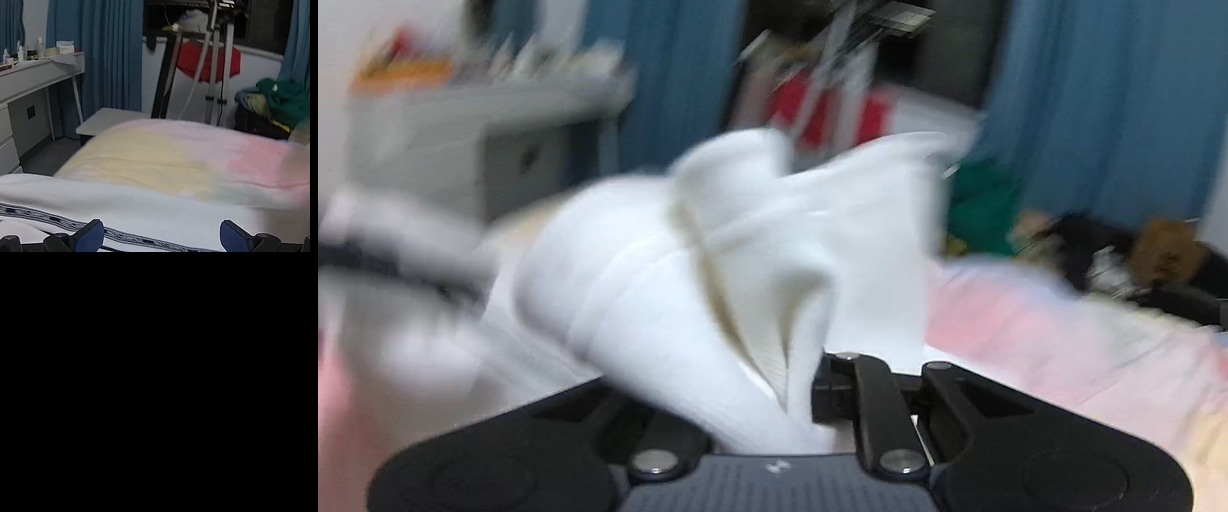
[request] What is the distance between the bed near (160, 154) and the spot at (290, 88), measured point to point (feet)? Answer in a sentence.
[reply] Going straight from the bed near (160, 154) to the spot at (290, 88) covers 4.3 feet.
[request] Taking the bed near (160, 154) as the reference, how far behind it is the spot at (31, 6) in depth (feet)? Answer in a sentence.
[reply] From the camera, the spot at (31, 6) is more distant than the bed near (160, 154) by 4.1 feet.
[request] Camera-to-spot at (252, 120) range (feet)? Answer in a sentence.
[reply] The distance from the camera to the spot at (252, 120) is 4.6 feet.
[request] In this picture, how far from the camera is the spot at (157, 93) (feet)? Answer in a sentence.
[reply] The spot at (157, 93) lies at roughly 3.7 feet from the camera.
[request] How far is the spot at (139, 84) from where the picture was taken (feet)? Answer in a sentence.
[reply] The range from the camera to the spot at (139, 84) is 6.2 feet.
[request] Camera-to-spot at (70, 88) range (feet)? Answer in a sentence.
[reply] The spot at (70, 88) has a depth from the camera of 6.4 feet.
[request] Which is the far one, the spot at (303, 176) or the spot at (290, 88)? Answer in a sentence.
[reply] Of the pair the spot at (303, 176) and the spot at (290, 88), the one farther out is the spot at (290, 88).
